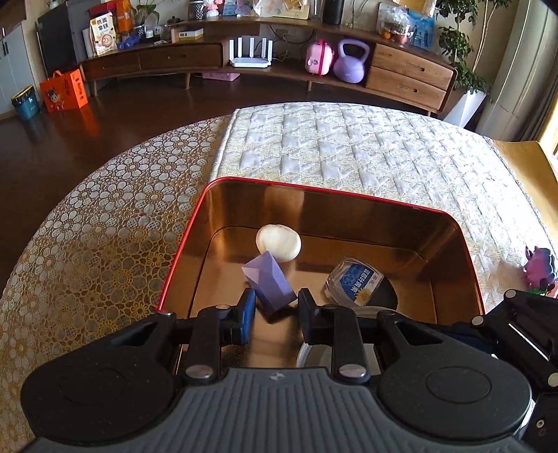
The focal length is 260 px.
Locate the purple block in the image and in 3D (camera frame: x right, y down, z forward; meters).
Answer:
(270, 282), at (-0.003, 0.030, 0.154)

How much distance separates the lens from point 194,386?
5.5cm

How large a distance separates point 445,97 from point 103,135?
6.555 ft

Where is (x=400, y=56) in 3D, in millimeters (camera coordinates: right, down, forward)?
(676, -962, 1066)

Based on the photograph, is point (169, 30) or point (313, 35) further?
point (313, 35)

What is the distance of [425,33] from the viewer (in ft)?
3.62

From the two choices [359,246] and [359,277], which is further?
[359,246]

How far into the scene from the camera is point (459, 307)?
0.14m

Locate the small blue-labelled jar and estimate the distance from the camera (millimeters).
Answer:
[354,282], 169 millimeters

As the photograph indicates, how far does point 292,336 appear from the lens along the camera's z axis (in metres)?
0.17

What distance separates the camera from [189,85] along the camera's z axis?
1482 millimetres

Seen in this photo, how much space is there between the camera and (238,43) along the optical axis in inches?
50.44

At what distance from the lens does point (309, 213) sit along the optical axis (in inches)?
7.33

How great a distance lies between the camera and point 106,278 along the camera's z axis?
0.605 feet

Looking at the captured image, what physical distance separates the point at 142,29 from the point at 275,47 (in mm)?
986

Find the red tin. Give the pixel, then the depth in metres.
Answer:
[181, 244], 0.133 metres

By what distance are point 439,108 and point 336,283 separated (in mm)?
1642

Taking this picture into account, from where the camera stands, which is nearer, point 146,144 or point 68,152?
point 146,144

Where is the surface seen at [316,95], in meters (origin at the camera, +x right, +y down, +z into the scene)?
(0.247, -0.850, 1.447)

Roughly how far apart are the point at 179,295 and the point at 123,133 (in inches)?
55.33
